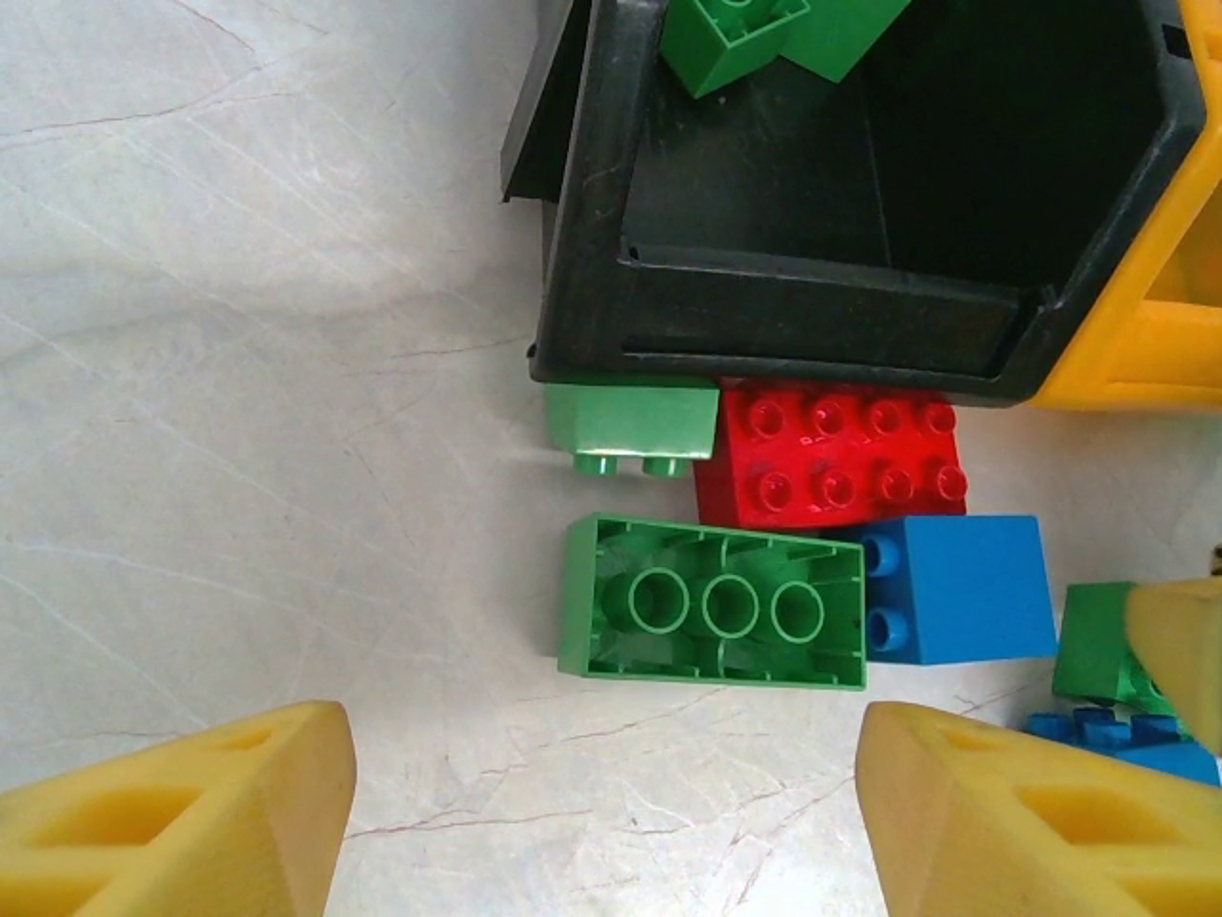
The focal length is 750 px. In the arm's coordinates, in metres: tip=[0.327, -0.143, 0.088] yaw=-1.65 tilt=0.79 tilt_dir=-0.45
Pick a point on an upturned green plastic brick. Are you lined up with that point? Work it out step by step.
Upturned green plastic brick: pixel (711, 608)
Going straight down, the gripper lands at: (490, 713)
Gap right in the picture ≈ 0.044 m
Gap up in the picture ≈ 0.022 m
Picture right, in the arm's axes = (cos(yaw), sin(yaw)) = (cos(-1.65), sin(-1.65)) = (-0.079, -0.997)
Picture up, in the arm's axes = (-sin(yaw), cos(yaw)) = (0.997, -0.079)
Move = gap right × picture right + gap up × picture up = 0.044 × (-0.079, -0.997) + 0.022 × (0.997, -0.079) = (0.018, -0.046) m
Goal = tip + move = (0.327, -0.143) + (0.018, -0.046) = (0.345, -0.189) m
Length of the move = √(0.018² + (-0.046)²) = 0.049 m
Lined up (within 0.02 m)? 0.049 ≥ 0.02, so no
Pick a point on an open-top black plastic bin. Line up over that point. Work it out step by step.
Open-top black plastic bin: pixel (802, 316)
Going straight down, the gripper lands at: (490, 713)
Gap right in the picture ≈ 0.049 m
Gap up in the picture ≈ 0.076 m
Picture right, in the arm's axes = (cos(yaw), sin(yaw)) = (cos(-1.65), sin(-1.65)) = (-0.079, -0.997)
Picture up, in the arm's axes = (-sin(yaw), cos(yaw)) = (0.997, -0.079)
Move = gap right × picture right + gap up × picture up = 0.049 × (-0.079, -0.997) + 0.076 × (0.997, -0.079) = (0.072, -0.055) m
Goal = tip + move = (0.327, -0.143) + (0.072, -0.055) = (0.399, -0.198) m
Length of the move = √(0.072² + (-0.055)²) = 0.091 m
Lined up already (within 0.02 m)? 0.091 ≥ 0.02, so no
